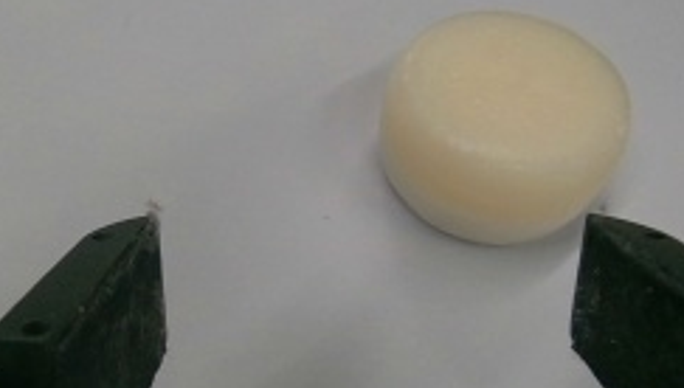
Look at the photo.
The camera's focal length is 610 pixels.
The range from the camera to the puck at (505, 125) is 158 millimeters.
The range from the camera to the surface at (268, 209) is 178 millimeters.
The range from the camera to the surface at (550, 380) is 154 millimeters.
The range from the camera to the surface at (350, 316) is 160 millimeters.
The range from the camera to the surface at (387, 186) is 186 millimeters.
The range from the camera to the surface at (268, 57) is 216 millimeters.
